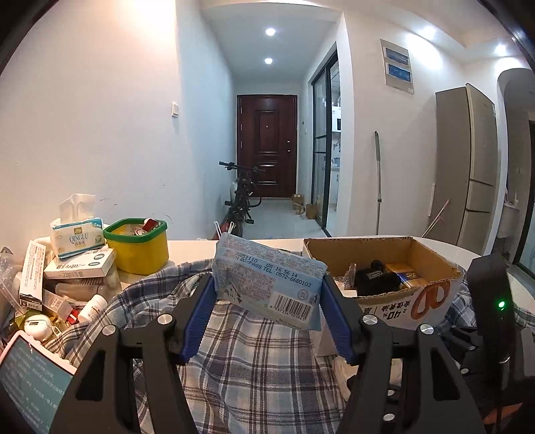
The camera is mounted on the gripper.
Prompt: Using a camera-centered coordinate system with x right, y down, z forward, where is the light-blue wipes packet, in cm?
Response: (0.5, 3.1, 10.7)

